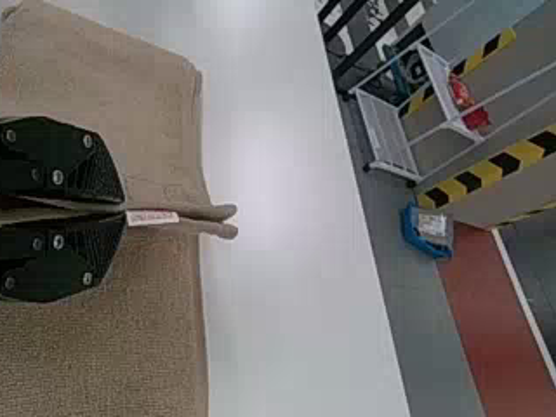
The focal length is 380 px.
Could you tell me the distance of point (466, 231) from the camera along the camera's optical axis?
99.66 inches

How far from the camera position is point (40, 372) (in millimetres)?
210

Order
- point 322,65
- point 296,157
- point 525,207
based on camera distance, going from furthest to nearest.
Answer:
1. point 525,207
2. point 322,65
3. point 296,157

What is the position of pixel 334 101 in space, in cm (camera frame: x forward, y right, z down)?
(56.8, 8.3, -15.9)

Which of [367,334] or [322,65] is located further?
[322,65]

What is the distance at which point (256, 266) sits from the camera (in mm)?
353

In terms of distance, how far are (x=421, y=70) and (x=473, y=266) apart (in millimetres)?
1281

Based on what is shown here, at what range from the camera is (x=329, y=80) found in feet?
1.925

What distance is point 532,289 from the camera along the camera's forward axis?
2757 millimetres

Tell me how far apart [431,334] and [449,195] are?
791 millimetres

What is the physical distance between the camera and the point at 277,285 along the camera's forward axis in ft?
1.172

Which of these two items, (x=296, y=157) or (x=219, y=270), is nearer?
(x=219, y=270)

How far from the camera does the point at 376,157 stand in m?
2.077

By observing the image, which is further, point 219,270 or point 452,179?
point 452,179

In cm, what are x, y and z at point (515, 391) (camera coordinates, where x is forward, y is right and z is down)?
(205.0, 123.0, 95.6)

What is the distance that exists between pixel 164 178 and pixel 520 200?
8.227ft

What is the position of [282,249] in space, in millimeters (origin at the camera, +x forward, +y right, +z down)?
(381, 3, 41)

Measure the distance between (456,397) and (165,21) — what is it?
75.42 inches

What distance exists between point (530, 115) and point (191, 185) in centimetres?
204.5

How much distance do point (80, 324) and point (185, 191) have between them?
0.130 metres

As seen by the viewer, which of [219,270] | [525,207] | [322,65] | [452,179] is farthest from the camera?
[525,207]

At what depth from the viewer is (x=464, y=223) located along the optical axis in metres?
2.560

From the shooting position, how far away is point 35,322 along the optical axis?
21.8 centimetres
